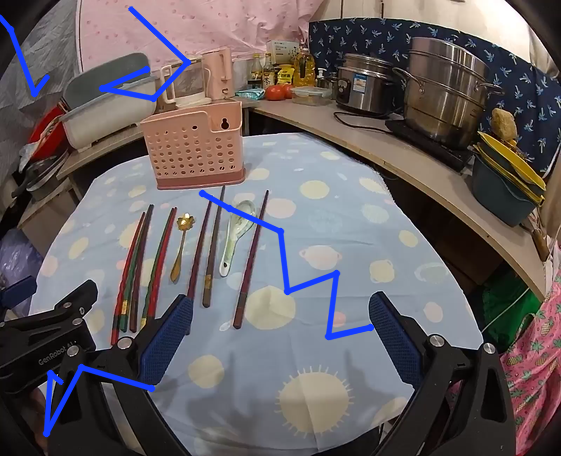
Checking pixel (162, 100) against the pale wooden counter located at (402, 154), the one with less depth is the pale wooden counter located at (402, 154).
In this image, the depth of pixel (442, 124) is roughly 418 mm.
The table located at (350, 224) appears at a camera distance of 315 mm.
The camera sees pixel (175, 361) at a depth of 169 mm.
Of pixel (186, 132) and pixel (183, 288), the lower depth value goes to pixel (183, 288).
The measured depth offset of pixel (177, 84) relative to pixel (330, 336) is 567 mm.
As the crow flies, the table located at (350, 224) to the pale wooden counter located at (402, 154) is 327 mm.
